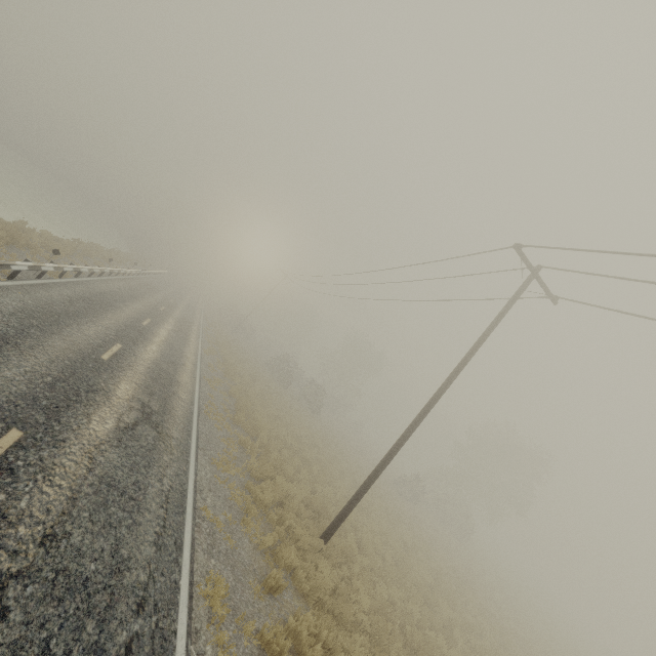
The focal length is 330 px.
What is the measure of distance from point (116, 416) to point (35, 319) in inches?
170

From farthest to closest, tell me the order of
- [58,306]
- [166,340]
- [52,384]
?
[166,340] > [58,306] > [52,384]

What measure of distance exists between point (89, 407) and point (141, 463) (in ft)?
6.20

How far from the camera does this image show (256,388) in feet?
78.8

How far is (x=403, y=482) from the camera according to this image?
32.7 m

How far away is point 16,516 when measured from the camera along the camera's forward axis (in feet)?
14.8

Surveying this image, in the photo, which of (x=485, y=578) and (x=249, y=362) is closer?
(x=485, y=578)

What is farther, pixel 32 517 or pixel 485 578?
pixel 485 578

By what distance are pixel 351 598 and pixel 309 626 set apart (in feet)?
10.5

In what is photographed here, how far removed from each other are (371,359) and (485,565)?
30360mm

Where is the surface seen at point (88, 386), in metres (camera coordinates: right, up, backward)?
(-6.20, -1.53, -8.50)

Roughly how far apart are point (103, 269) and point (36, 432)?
15.5 meters

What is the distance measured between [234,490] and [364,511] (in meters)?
10.2

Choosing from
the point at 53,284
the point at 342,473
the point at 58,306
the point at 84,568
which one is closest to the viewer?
the point at 84,568

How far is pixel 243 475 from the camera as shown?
1134 centimetres

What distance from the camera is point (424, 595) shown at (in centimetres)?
1316

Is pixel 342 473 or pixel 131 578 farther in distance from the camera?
pixel 342 473

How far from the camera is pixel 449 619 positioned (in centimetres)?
1248

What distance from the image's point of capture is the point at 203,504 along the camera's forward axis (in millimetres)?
8227
